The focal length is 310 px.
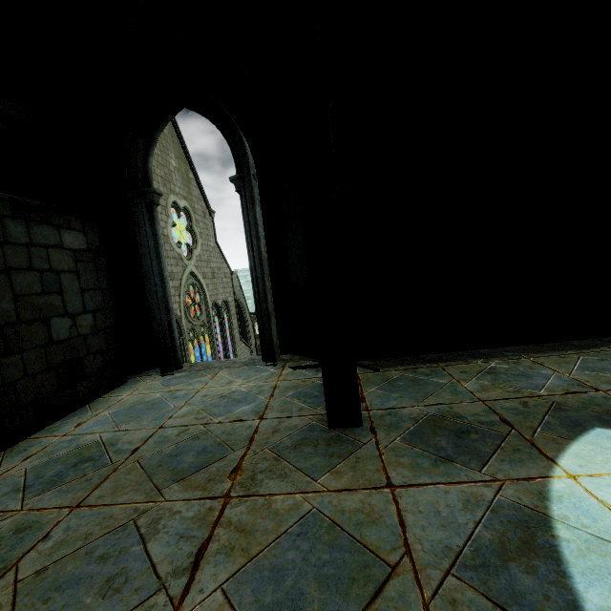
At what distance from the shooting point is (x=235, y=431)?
3.24 m

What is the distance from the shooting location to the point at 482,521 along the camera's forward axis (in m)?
1.81

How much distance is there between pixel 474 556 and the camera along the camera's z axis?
1.61 m

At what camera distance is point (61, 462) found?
120 inches

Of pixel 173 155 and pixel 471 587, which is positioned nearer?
pixel 471 587

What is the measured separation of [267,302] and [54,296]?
305cm

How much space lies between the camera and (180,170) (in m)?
20.4

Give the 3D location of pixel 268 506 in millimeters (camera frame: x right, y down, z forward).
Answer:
(-256, 1402, 2131)

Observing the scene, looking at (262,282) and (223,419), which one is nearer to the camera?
(223,419)

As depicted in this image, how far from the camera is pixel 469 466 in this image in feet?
7.51

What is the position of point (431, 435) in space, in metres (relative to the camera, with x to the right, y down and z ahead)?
(1.13, 1.17, 2.74)

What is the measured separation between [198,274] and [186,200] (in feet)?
16.6

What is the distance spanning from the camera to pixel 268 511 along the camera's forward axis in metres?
2.09

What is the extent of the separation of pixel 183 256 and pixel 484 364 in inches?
729

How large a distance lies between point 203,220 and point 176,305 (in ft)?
28.5

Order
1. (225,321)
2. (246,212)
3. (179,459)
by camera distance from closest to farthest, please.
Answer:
(179,459)
(246,212)
(225,321)

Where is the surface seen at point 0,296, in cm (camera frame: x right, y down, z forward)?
(-358, -11, 359)

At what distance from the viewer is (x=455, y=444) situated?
2574mm

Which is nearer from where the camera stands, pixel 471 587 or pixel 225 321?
pixel 471 587

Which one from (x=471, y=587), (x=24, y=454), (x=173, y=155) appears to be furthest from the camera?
(x=173, y=155)

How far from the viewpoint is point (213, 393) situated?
4453 millimetres

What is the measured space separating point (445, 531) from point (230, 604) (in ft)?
4.01

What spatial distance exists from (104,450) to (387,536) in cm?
294
